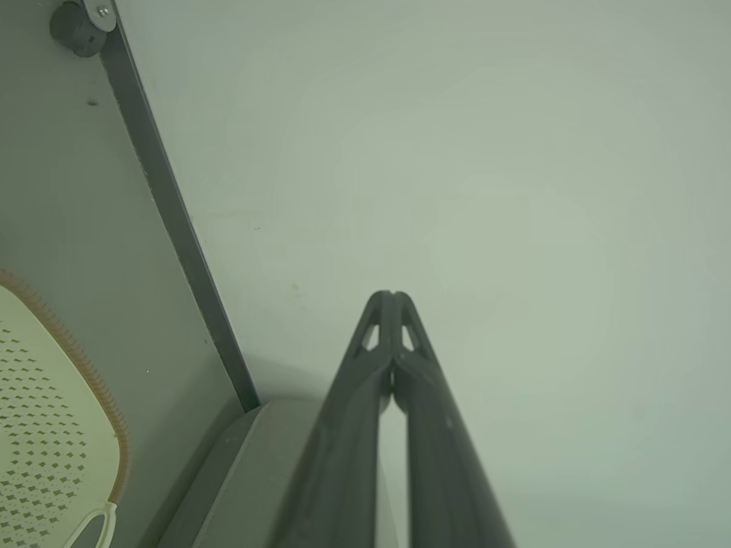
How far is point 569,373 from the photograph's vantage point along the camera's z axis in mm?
659

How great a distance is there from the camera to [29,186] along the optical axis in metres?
0.48

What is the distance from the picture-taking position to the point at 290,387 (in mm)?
785

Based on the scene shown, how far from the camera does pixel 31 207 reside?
480 mm

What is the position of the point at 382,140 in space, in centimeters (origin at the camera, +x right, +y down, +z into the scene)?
(2.7, -19.8, 56.1)

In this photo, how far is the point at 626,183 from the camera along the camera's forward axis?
1.733 feet

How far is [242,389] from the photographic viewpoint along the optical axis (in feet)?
2.69

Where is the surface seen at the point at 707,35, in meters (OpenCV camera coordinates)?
(0.430, -0.304, 0.434)

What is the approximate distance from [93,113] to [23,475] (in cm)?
48.9

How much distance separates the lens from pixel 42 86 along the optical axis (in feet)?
1.63

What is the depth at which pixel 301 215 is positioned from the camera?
0.62 m

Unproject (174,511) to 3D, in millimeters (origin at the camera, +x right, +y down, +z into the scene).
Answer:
(-342, 425, 646)

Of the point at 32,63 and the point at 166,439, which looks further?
the point at 166,439

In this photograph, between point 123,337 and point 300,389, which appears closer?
point 123,337

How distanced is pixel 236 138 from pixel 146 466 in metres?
0.56

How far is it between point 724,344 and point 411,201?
57.7cm

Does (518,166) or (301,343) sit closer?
(518,166)

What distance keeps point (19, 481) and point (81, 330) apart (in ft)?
0.67

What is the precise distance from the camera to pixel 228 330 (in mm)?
753

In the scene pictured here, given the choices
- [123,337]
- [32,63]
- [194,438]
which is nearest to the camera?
[32,63]

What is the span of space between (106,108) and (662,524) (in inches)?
53.06

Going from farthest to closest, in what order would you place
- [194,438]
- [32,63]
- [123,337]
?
[194,438], [123,337], [32,63]

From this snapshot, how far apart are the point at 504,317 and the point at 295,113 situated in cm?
48.5
